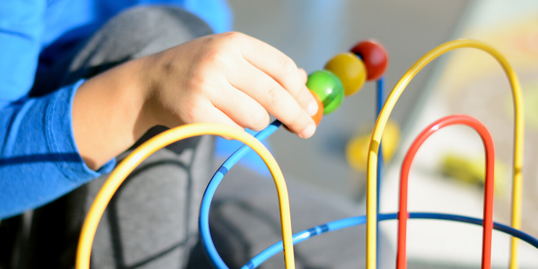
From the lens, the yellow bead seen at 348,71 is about 23.3 cm away.
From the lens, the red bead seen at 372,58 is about 24.6 cm away.
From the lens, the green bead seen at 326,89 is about 22.0 cm away.
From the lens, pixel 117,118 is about 23.2 cm away.
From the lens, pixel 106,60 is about 28.3 cm away.
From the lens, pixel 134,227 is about 27.7 cm away.
